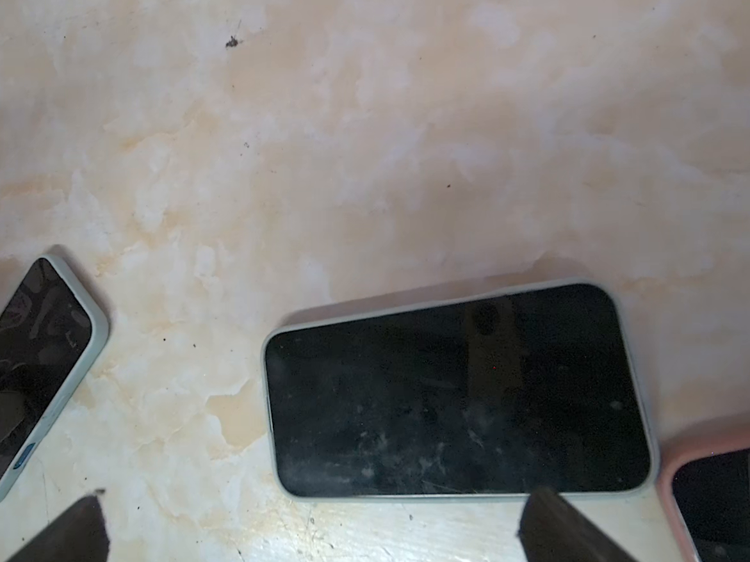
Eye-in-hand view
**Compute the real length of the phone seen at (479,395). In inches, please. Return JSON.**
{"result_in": 5.7}

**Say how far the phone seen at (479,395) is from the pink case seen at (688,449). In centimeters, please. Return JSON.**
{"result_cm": 6.8}

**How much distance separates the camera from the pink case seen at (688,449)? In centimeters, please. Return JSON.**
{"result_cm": 14.8}

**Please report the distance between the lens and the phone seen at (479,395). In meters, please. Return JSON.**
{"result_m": 0.170}

